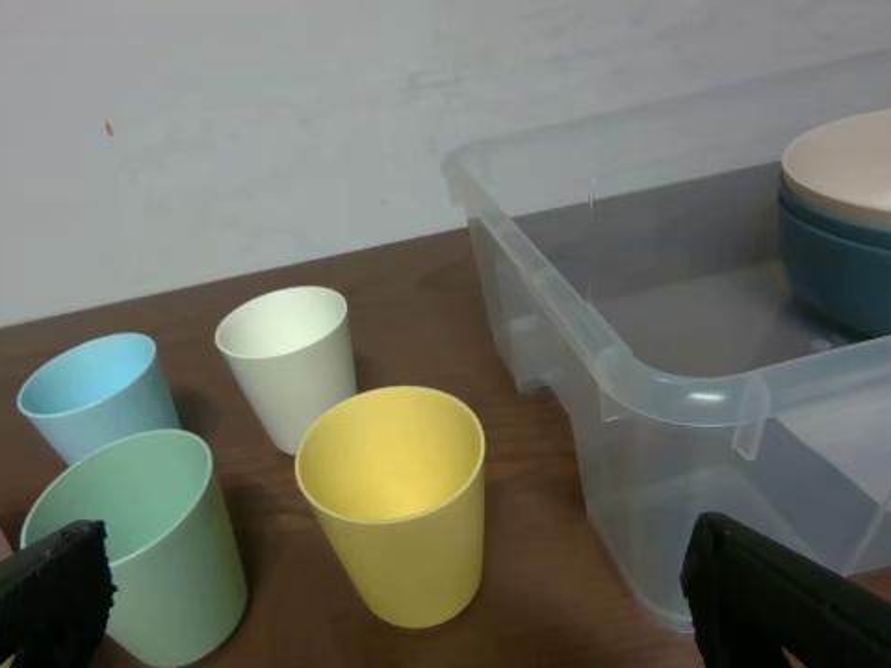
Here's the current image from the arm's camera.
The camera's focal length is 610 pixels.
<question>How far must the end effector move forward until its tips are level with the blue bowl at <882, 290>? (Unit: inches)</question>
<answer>~8.5in.</answer>
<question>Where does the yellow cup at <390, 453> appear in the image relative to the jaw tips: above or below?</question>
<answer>Above.</answer>
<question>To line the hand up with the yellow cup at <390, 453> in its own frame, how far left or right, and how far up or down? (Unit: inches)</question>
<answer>Right 0.1in, then down 4.0in.</answer>
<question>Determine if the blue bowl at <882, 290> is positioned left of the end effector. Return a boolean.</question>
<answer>False</answer>
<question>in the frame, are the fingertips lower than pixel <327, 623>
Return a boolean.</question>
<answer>False.</answer>
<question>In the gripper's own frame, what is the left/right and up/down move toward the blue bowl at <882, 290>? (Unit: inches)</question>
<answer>Right 10.1in, then down 1.7in.</answer>
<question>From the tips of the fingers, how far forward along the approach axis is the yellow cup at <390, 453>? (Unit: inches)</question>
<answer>~6.2in.</answer>
